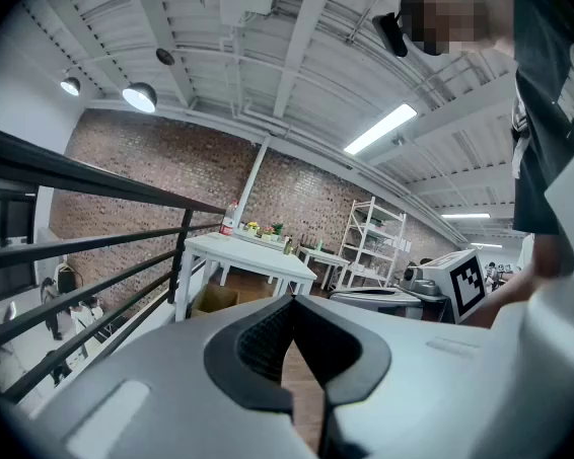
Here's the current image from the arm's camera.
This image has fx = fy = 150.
Q1. For this image, determine the depth of the cardboard box at (217, 299). [centimetres] Leave out the unit.
A1. 125

Q2. depth of the spot at (334, 270)
[centimetres] Leave out the unit.
A2. 296

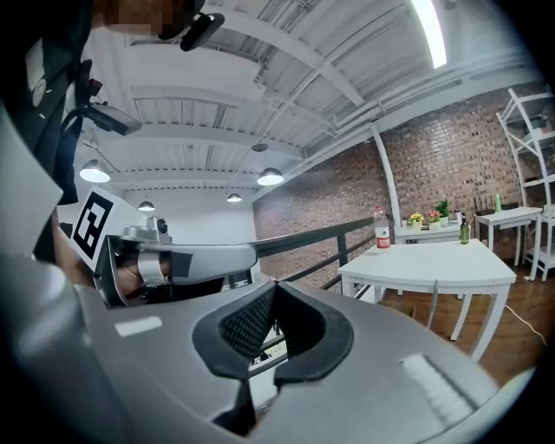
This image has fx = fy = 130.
Q3. For this image, determine the depth of the bottle at (380, 228). [centimetres] Leave out the unit.
A3. 68

Q4. depth of the spot at (321, 216)
[centimetres] Leave out the unit.
A4. 297

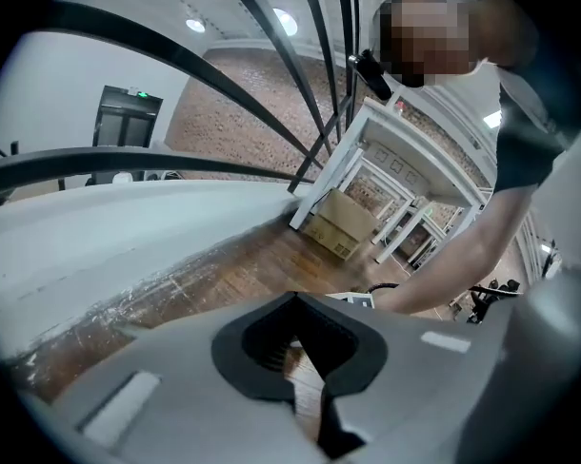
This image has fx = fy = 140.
Q5. For this image, determine the depth of the cardboard box at (345, 222). [centimetres] Leave out the unit.
A5. 70

Q6. depth of the spot at (300, 215)
[centimetres] Leave out the unit.
A6. 75

